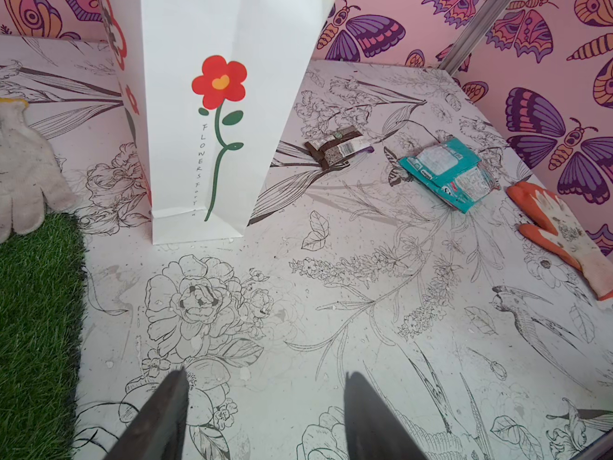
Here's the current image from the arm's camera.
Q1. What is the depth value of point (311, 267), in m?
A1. 0.409

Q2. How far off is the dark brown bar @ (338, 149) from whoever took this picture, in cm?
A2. 51.5

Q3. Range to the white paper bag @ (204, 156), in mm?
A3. 261

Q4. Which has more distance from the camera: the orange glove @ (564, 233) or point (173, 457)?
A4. orange glove @ (564, 233)

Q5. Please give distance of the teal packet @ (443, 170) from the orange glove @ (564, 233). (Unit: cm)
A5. 24.4

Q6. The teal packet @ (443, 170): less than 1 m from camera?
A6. yes

